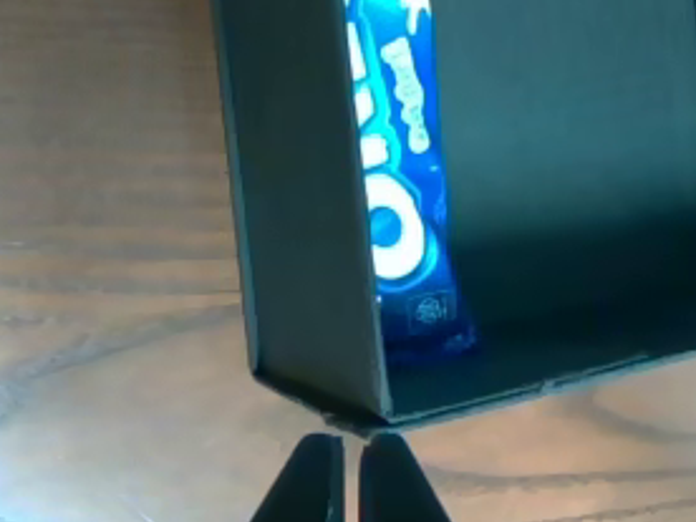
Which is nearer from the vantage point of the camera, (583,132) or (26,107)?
(26,107)

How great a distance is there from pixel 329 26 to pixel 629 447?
0.210 m

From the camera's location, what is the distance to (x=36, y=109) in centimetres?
22.3

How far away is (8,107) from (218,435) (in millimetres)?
111

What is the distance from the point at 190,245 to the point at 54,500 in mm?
78

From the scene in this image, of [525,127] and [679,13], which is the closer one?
[525,127]

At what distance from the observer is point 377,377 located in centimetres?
17.7

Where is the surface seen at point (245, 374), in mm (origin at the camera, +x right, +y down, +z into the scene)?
(-31, 33, 250)

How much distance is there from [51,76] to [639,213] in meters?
0.215

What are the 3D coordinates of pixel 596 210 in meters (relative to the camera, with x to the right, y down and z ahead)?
(0.092, -0.019, 0.303)

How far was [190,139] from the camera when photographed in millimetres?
240

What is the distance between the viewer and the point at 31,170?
0.731 feet

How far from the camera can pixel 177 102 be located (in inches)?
9.38

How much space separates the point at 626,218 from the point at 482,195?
0.213ft

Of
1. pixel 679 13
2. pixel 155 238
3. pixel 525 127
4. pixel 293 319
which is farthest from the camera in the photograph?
pixel 679 13

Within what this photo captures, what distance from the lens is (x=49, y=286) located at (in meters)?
0.226

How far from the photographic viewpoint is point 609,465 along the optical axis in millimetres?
307

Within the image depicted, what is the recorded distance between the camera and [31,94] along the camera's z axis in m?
0.222

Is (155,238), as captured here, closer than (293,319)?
No

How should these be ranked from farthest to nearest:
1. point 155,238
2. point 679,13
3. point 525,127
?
point 679,13
point 525,127
point 155,238

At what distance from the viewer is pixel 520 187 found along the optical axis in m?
0.288

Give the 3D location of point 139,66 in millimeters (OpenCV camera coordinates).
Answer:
(-60, -57, 233)

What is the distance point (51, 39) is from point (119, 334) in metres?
0.085
